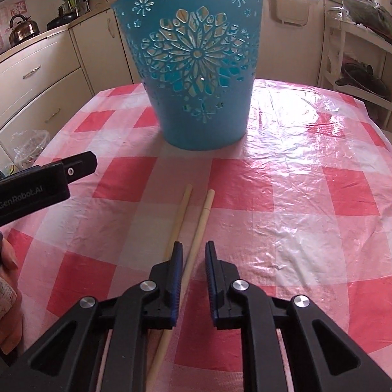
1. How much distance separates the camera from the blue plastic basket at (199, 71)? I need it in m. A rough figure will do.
I'd estimate 0.13 m.
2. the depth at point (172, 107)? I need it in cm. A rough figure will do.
Roughly 16 cm.
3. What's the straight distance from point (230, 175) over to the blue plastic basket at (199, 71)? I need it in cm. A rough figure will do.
Best guess: 9 cm.
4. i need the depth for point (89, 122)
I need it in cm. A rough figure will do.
27 cm or so.
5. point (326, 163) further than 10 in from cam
No
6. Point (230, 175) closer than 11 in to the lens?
Yes
